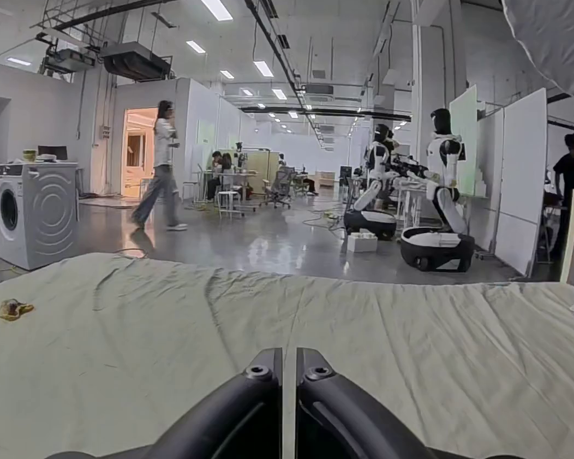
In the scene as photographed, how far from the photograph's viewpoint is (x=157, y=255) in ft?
10.046

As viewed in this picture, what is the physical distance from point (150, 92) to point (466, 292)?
7.713 m

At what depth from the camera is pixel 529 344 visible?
1.806 feet

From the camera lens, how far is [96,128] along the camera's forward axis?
626.9 centimetres

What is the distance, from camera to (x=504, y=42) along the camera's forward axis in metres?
5.057

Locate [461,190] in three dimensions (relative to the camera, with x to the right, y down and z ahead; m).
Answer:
(2.165, -0.463, 3.441)

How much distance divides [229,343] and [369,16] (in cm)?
739.7

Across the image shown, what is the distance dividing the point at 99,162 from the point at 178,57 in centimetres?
331.0

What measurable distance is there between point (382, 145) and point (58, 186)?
365.8 centimetres

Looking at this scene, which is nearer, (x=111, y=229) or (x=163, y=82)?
(x=111, y=229)

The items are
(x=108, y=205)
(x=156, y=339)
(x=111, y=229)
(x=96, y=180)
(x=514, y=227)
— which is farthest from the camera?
(x=96, y=180)

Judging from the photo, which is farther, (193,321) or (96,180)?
(96,180)

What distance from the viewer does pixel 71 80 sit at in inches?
236.87

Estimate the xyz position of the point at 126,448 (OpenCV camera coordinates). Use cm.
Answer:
(-20.1, 27.8, 29.6)

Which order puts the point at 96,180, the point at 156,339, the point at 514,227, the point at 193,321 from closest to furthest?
the point at 156,339, the point at 193,321, the point at 514,227, the point at 96,180

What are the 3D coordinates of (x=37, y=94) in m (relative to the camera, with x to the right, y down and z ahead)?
(-5.746, -3.014, 5.158)

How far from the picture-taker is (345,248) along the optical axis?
11.878 ft

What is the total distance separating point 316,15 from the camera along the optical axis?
602.7 centimetres

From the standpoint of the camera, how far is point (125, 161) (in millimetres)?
6702

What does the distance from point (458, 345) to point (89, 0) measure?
8231mm

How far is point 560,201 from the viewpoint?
2.777 metres

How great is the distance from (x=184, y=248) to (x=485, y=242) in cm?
359.9
